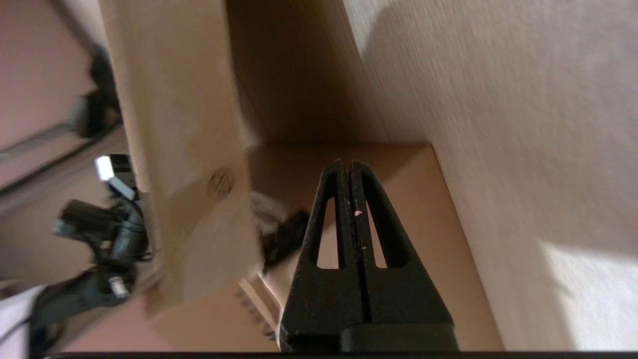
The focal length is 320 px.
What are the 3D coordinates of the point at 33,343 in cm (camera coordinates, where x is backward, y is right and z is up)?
(-51.9, -46.4, -26.4)

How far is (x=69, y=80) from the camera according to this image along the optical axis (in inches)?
51.56

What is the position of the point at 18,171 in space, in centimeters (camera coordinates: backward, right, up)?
(-124.3, -117.2, 3.5)

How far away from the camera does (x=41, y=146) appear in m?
1.273

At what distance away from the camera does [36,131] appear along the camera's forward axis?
49.79 inches

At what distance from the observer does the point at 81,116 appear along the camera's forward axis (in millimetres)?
1222

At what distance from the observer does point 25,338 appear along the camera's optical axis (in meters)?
0.513

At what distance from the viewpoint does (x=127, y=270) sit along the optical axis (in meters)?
0.512

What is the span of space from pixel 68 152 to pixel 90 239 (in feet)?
3.643

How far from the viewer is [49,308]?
52.4cm

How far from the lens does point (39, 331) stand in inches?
20.70

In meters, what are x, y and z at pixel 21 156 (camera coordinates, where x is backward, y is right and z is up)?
(-1.245, -1.163, 0.094)

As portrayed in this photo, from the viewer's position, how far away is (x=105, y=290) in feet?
1.649
